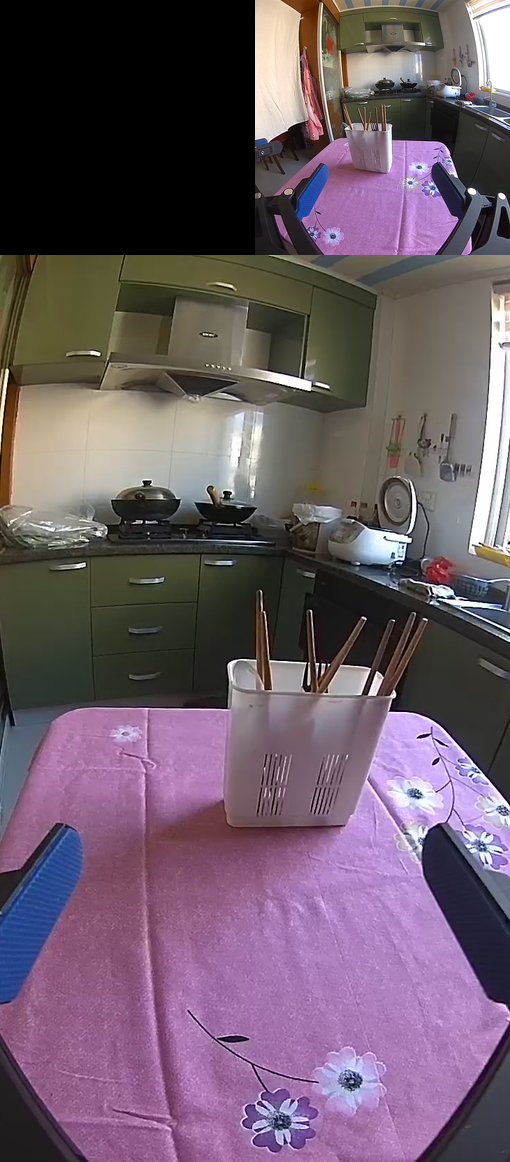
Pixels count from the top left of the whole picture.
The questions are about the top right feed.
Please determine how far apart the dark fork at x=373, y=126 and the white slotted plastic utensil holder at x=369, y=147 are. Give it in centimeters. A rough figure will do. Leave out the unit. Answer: 7
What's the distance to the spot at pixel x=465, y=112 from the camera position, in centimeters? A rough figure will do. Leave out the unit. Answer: 90
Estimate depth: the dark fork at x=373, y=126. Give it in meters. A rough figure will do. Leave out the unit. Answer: 0.42
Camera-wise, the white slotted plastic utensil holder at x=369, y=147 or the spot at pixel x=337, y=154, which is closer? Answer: white slotted plastic utensil holder at x=369, y=147
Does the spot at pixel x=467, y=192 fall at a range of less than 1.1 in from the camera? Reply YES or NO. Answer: NO
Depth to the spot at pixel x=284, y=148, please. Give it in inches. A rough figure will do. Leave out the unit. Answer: 80
